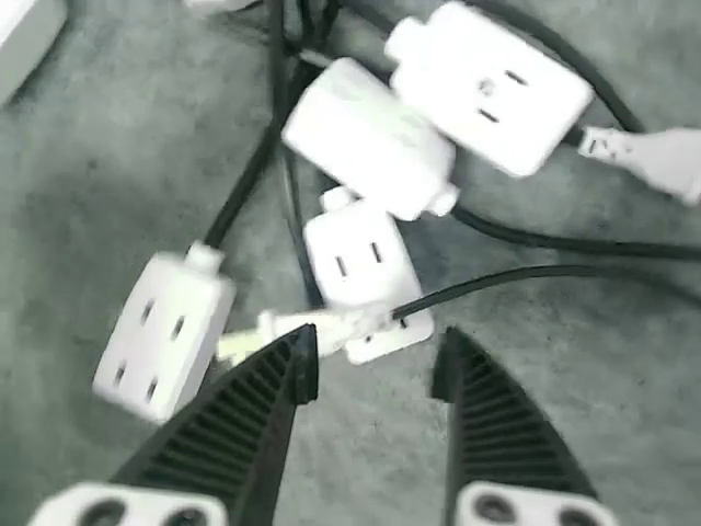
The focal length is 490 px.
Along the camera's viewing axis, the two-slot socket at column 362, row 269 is 156 mm out.
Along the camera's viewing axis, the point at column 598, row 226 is 167 mm out.
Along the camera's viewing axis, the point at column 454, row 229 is 172 mm out.
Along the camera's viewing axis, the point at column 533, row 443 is 89 mm out.
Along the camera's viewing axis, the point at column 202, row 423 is 92 mm out.
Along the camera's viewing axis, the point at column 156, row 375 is 161 mm out.
